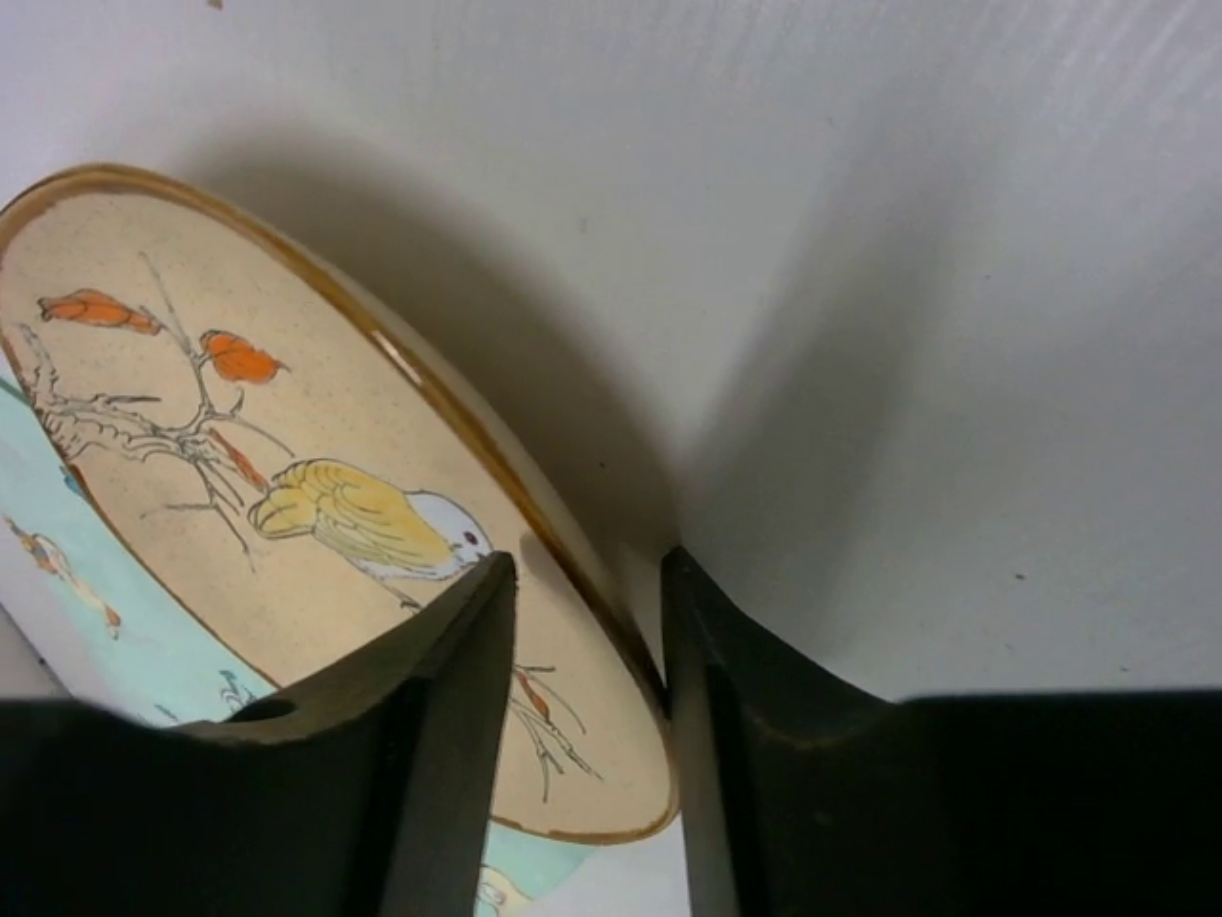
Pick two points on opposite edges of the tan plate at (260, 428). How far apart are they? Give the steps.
True size ≈ 18.8 cm
Edges: (24, 194), (657, 827)
Size in the image = √((657 − 24)² + (827 − 194)²) = 895 px
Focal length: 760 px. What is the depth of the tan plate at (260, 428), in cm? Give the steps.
Depth = focal length × true size / size in the image = 760 × 18.8 / 895 = 16.0 cm
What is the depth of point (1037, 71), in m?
0.077
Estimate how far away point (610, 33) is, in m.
0.095
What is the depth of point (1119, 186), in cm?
8.0
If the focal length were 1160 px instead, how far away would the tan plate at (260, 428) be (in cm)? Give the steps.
Depth = focal length × true size / size in the image = 1160 × 18.8 / 895 = 24.4 cm
